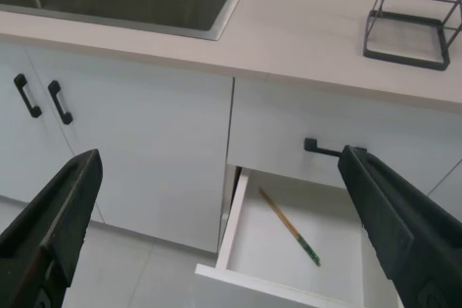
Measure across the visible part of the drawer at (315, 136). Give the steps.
Actual size ≈ 37.5 cm
Opposite edges: (231, 122), (458, 161)
Apparent size = sqrt((458 - 231)^2 + (161 - 122)^2) = 230 px
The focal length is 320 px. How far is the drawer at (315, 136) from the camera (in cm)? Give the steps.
Depth = focal length * actual size / apparent size = 320 * 37.5 / 230 = 52.2 cm
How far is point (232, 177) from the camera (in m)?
0.71
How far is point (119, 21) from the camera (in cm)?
56.4
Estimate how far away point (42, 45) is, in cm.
53.9
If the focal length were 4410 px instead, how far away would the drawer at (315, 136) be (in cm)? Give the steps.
Depth = focal length * actual size / apparent size = 4410 * 37.5 / 230 = 719.0 cm
